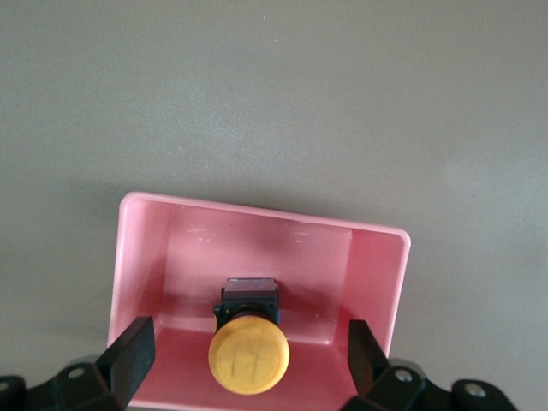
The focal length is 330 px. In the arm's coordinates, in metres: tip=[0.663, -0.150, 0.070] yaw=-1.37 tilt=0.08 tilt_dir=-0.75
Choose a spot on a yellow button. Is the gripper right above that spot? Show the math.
Yellow button: at (249, 360)
Going straight down, the gripper lands at: (254, 327)
Gap right in the image ≈ -0.002 m
Gap up in the image ≈ -0.012 m
Image right, in the arm's axes = (cos(yaw), sin(yaw)) = (cos(-1.37), sin(-1.37)) = (0.199, -0.980)
Image up, in the arm's axes = (-sin(yaw), cos(yaw)) = (0.980, 0.199)
Move = gap right × image right + gap up × image up = -0.002 × (0.199, -0.980) + (-0.012) × (0.980, 0.199) = (-0.012, 0.000) m
New position = tip + move = (0.663, -0.150) + (-0.012, 0.000) = (0.651, -0.150) m
Length of the move = √((-0.012)² + 0.000²) = 0.012 m
Lined up (within 0.02 m)? 0.012 < 0.02, so yes
